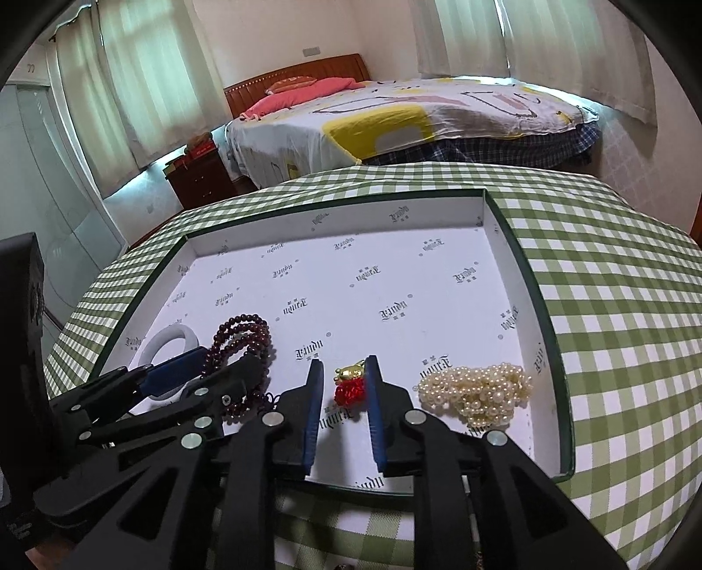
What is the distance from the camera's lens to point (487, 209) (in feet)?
0.61

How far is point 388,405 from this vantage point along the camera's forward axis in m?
0.09

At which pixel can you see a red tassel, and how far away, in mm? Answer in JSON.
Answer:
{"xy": [350, 384], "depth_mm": 131}

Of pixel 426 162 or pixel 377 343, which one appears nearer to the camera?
pixel 377 343

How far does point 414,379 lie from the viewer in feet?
0.45

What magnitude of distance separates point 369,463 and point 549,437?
0.09 metres

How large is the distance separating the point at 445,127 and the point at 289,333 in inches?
20.46

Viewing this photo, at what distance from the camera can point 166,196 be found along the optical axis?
1.92 metres

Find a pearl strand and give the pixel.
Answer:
(476, 390)

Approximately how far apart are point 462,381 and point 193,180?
2200mm

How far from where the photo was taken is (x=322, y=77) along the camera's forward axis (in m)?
1.86

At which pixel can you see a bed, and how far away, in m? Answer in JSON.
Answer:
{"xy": [417, 114], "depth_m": 0.408}

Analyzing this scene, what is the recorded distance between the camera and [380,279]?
0.636 feet

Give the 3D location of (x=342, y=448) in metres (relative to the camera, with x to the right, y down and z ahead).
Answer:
(0.000, 0.073, 0.120)

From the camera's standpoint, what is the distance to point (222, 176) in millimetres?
1789

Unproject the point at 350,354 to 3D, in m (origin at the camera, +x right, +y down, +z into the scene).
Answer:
(0.005, 0.032, 0.157)

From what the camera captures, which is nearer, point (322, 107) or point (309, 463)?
point (309, 463)

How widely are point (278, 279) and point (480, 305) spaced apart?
158 millimetres

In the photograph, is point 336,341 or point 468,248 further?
point 468,248

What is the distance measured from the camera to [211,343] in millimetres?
192
